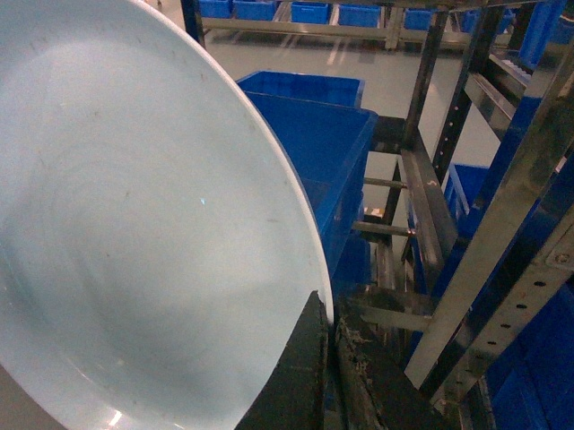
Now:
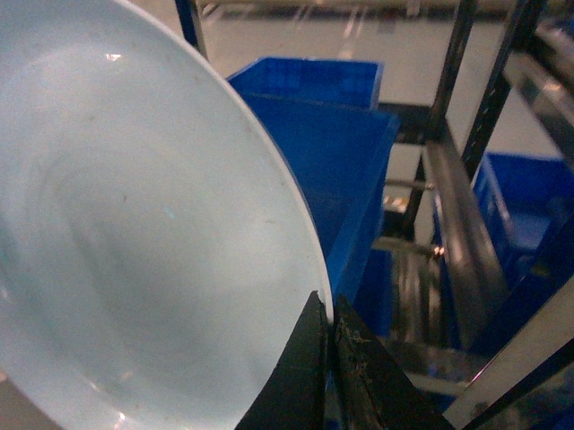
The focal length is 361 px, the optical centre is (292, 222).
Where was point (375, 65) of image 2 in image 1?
[357, 81]
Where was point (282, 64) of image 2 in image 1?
[275, 78]
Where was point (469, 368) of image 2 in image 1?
[432, 305]
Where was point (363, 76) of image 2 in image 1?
[347, 90]
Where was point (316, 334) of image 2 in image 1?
on the gripper
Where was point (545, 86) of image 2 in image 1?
[496, 100]
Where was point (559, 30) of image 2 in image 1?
[508, 60]
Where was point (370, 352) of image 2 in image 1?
on the gripper
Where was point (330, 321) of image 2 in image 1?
on the gripper
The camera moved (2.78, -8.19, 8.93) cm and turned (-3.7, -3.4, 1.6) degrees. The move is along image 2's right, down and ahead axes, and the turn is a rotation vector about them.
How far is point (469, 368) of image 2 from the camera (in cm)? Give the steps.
In image 1: (432, 305)
Lens distortion: small
Without the rotation = (432, 305) rotated by (3.7, 3.4, -1.6) degrees = (457, 278)
Parallax in y = 278 - 368 = -90 px
Pixels from centre = 278 - 222 = 56 px
Depth = (focal length · move down - pixels from centre · move ahead) / parallax = (361 · (-8.19) - 56 · 8.93) / (-90) = (-2956.59 - 500.08) / (-90) = -3456.67 / (-90) = 38.4 cm
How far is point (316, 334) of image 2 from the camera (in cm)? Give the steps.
In image 1: it moves with the camera, so can't triangulate
Depth by eye ≈ 8.0 cm
